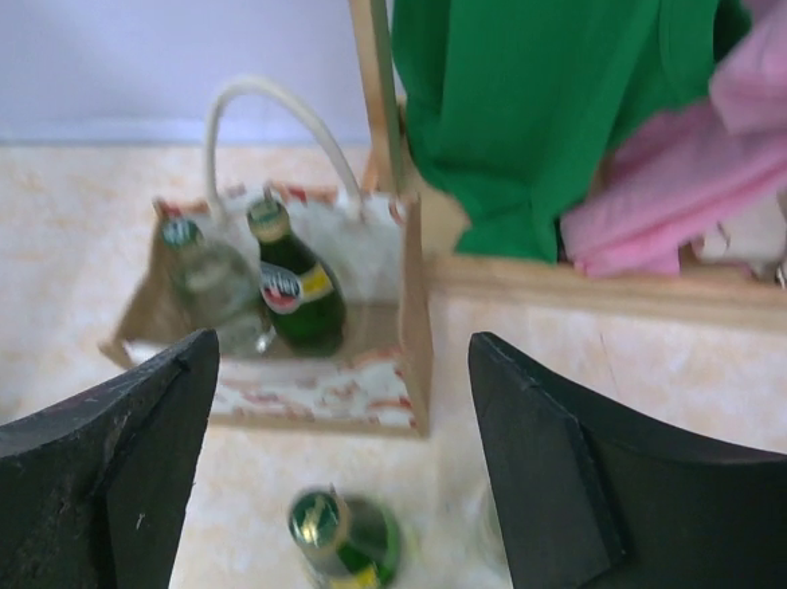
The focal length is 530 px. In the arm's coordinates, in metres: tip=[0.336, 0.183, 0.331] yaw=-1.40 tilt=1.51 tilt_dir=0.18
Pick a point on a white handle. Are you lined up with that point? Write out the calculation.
White handle: pixel (247, 85)
Where the gripper would land, going straight down: (410, 541)
Error right in the picture ≈ -0.072 m
Error up in the picture ≈ 0.217 m
Picture right, in the arm's axes = (cos(yaw), sin(yaw)) = (cos(-1.40), sin(-1.40)) = (0.170, -0.985)
Picture up, in the arm's axes = (-sin(yaw), cos(yaw)) = (0.985, 0.170)
Move = error right × picture right + error up × picture up = -0.072 × (0.170, -0.985) + 0.217 × (0.985, 0.170) = (0.202, 0.108) m
New position = tip + move = (0.336, 0.183) + (0.202, 0.108) = (0.538, 0.291) m
Length of the move = √(0.202² + 0.108²) = 0.229 m
Lined up (within 0.02 m)? 0.229 ≥ 0.02, so no
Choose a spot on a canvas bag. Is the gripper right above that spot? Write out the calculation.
Canvas bag: pixel (371, 388)
Where the gripper would land, going straight down: (410, 541)
Error right in the picture ≈ -0.016 m
Error up in the picture ≈ 0.082 m
Picture right, in the arm's axes = (cos(yaw), sin(yaw)) = (cos(-1.40), sin(-1.40)) = (0.170, -0.985)
Picture up, in the arm's axes = (-sin(yaw), cos(yaw)) = (0.985, 0.170)
Move = error right × picture right + error up × picture up = -0.016 × (0.170, -0.985) + 0.082 × (0.985, 0.170) = (0.078, 0.030) m
New position = tip + move = (0.336, 0.183) + (0.078, 0.030) = (0.414, 0.213) m
Length of the move = √(0.078² + 0.030²) = 0.084 m
Lined up (within 0.02 m)? 0.084 ≥ 0.02, so no
